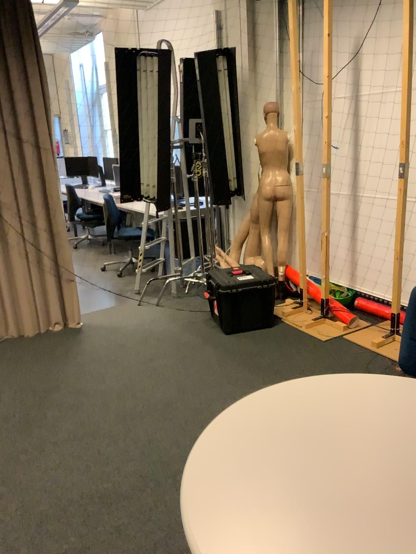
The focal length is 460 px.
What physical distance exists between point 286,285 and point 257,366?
1229mm

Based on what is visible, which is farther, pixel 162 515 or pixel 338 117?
pixel 338 117

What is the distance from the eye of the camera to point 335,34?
3.55 metres

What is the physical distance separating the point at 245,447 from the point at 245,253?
341cm

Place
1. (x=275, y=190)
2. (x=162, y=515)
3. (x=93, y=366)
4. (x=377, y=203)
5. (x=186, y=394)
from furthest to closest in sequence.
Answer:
(x=275, y=190) > (x=377, y=203) > (x=93, y=366) > (x=186, y=394) > (x=162, y=515)

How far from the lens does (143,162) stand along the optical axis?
411 cm

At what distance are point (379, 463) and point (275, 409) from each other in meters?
0.33

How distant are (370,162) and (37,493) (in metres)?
3.07

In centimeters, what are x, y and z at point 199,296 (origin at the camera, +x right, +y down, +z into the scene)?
(-8, 25, 459)

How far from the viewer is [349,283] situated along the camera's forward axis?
157 inches

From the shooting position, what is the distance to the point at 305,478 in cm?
108

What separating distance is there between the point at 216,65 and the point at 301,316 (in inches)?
88.9

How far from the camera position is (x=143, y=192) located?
4.21 m

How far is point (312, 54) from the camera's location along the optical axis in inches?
131

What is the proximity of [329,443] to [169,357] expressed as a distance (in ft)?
7.34

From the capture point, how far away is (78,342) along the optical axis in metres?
3.68

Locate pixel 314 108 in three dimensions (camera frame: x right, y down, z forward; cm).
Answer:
(80, -121, 344)

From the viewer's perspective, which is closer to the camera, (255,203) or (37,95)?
(37,95)

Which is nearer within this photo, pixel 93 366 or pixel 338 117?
pixel 93 366

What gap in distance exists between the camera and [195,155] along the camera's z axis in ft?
15.3

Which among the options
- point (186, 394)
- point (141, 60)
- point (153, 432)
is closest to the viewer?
point (153, 432)

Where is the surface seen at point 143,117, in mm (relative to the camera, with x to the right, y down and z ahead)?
(-552, -1329, 3982)

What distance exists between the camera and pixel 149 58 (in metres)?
3.84
